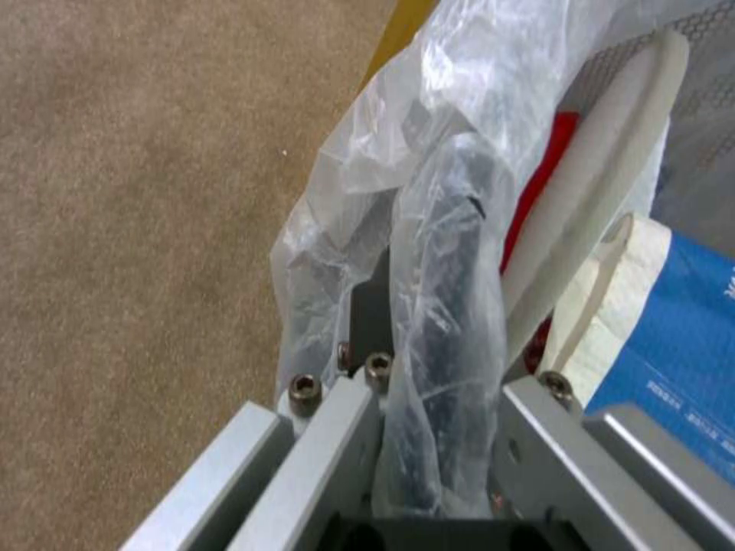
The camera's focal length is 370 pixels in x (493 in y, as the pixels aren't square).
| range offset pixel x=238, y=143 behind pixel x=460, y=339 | 0.41 metres |
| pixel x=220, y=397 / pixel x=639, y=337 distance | 0.36 metres |
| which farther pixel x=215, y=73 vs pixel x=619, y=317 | pixel x=215, y=73 |
